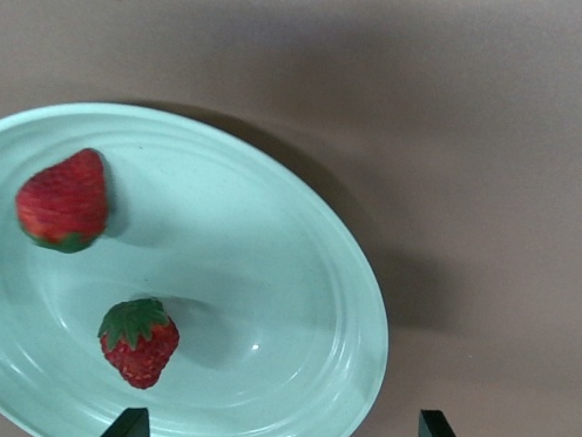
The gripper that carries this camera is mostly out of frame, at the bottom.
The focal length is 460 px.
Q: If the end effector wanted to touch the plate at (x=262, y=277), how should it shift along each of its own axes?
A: Relative to the gripper's fingertips, the plate is positioned 1.3 cm to the left, 4.6 cm up and 3.9 cm forward.
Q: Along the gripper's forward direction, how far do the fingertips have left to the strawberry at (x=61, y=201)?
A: Depth-wise, along the approach, the strawberry at (x=61, y=201) lies in front of the fingers by 1.1 cm.
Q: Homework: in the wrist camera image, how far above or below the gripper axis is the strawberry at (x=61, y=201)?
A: In the tool frame, the up-or-down offset from the tool line to the strawberry at (x=61, y=201) is 7.9 cm up.
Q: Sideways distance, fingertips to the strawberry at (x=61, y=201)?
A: The lateral move that lines the hand up with the strawberry at (x=61, y=201) is 8.4 cm to the left.
